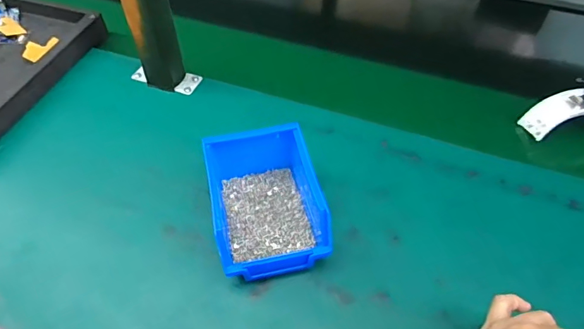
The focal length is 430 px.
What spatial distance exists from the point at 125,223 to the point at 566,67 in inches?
62.97

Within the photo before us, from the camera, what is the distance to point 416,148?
21.08 inches

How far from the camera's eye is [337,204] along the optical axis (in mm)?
495

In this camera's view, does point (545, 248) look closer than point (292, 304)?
No

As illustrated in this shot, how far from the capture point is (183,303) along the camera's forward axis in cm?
42.3

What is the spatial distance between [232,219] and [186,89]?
0.236 meters

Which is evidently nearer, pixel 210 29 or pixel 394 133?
pixel 394 133

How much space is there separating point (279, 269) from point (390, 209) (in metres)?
0.152

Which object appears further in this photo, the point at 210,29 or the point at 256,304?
the point at 210,29

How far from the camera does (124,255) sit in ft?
1.494

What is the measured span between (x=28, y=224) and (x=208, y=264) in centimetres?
22.4

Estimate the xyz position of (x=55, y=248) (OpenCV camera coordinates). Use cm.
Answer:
(-26.2, 9.2, 46.3)

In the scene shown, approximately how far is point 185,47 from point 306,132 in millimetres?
310

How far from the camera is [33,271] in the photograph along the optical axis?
442 millimetres

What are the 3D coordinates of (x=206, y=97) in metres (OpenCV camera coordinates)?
(-0.121, -0.096, 0.597)

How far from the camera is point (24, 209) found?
0.494 metres

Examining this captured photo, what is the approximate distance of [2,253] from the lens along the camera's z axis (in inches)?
17.91

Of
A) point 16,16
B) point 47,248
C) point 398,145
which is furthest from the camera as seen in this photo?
point 16,16

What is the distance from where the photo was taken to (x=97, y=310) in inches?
16.33

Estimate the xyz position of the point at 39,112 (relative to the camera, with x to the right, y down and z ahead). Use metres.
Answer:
(-0.343, -0.070, 0.564)

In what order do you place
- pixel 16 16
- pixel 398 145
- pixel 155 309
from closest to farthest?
pixel 155 309 → pixel 398 145 → pixel 16 16

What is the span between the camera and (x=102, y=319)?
410 mm

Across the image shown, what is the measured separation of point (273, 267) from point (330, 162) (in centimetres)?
16.2
